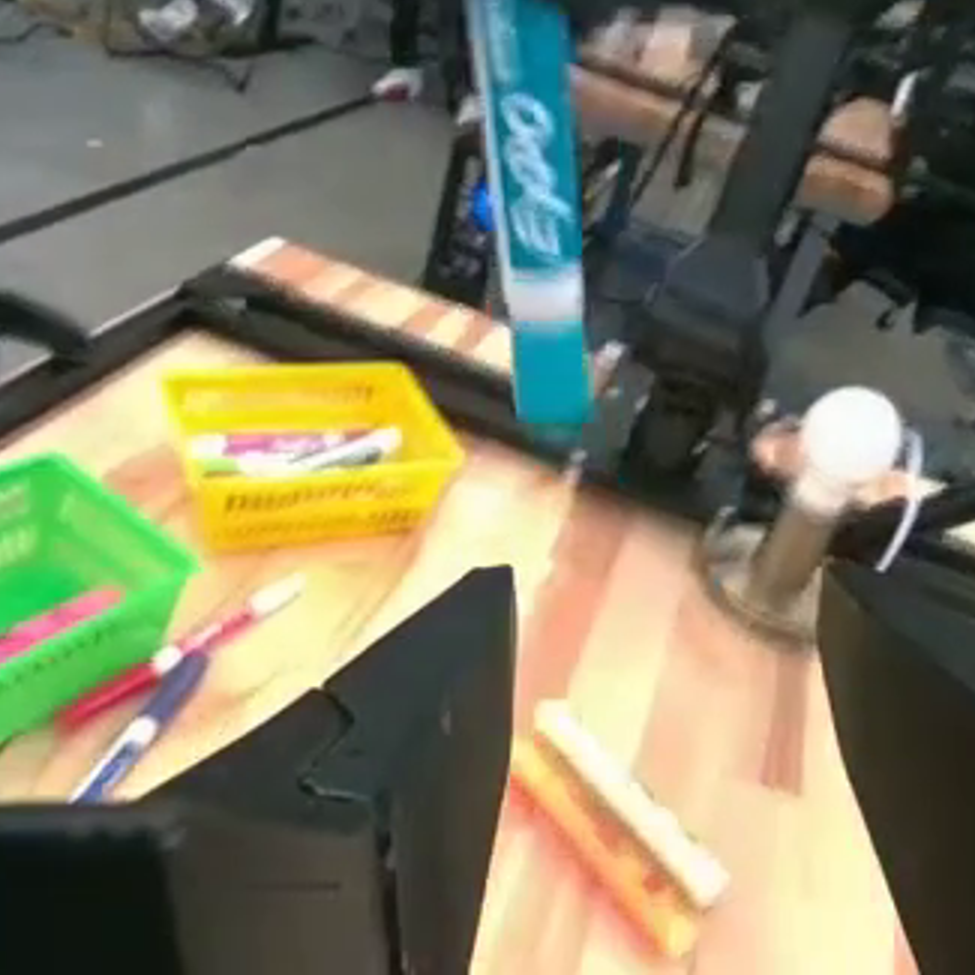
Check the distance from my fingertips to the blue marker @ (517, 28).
Around 10.3 centimetres to the blue marker @ (517, 28).

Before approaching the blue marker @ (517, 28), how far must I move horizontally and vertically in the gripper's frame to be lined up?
The gripper should go 2.2 centimetres to the left and 6.5 centimetres up.

